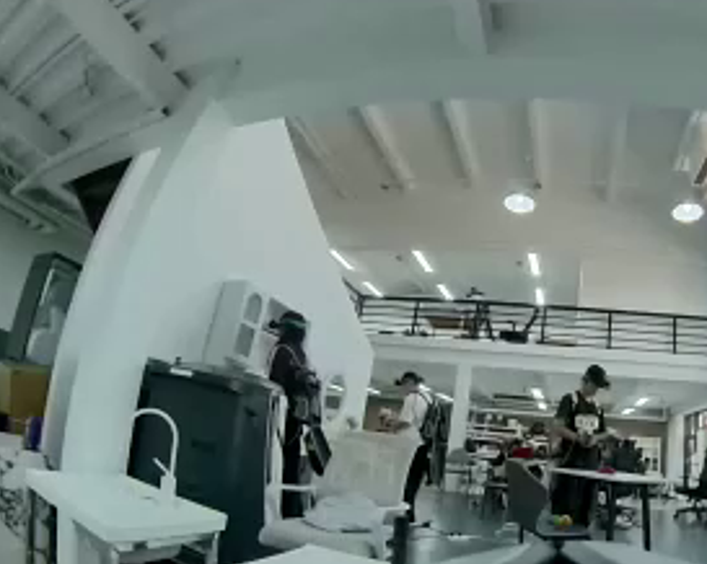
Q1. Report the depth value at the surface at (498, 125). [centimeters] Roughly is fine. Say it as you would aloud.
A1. Six hundred fourteen centimetres

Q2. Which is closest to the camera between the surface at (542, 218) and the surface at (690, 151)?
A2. The surface at (690, 151)

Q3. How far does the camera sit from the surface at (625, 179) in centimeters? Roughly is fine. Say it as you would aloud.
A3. Five hundred fifty-five centimetres

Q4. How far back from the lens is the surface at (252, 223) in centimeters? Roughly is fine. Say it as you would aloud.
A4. Three hundred seventy-five centimetres

